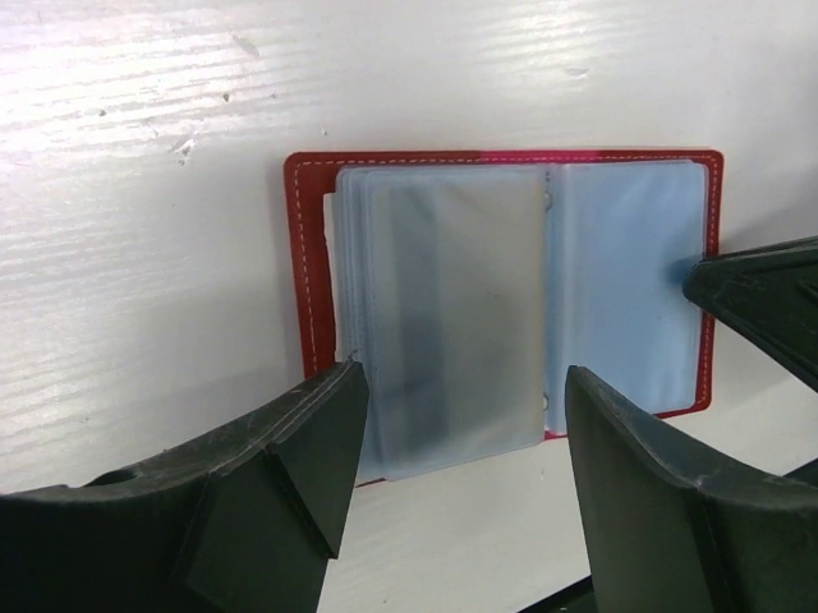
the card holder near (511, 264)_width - 3.7 inches.
